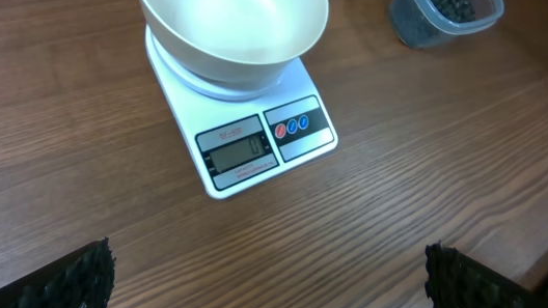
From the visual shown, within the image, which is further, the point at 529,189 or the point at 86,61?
the point at 529,189

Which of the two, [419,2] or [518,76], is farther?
[518,76]

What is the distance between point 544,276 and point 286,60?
1.468 feet

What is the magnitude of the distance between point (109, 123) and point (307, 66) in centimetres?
22.7

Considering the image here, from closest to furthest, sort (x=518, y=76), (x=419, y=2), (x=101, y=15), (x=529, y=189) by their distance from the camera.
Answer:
(x=101, y=15) < (x=419, y=2) < (x=529, y=189) < (x=518, y=76)

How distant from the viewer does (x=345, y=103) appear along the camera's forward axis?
15.90 inches

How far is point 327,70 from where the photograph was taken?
16.15 inches

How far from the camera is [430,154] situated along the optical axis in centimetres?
42.8

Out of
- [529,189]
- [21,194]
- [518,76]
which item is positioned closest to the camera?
[21,194]

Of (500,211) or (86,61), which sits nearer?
(86,61)

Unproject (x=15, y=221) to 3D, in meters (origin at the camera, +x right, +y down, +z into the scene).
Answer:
(-0.197, 0.051, 0.256)

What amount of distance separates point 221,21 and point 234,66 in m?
0.102

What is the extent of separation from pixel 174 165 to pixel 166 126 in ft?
0.129

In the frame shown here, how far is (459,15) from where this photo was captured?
45.1cm

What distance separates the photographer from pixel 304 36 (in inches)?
12.00

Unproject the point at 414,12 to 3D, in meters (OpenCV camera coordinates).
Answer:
(0.183, -0.184, 0.427)

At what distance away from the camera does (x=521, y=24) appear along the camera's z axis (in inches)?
24.00

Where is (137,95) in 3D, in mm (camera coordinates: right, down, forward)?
(-129, -55, 318)

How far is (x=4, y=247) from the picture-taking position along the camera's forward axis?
25.0 centimetres

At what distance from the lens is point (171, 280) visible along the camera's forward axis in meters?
0.283

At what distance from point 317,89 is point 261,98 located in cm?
8.9

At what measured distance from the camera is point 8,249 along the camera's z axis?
251mm

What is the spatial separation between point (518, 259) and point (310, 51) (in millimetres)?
374
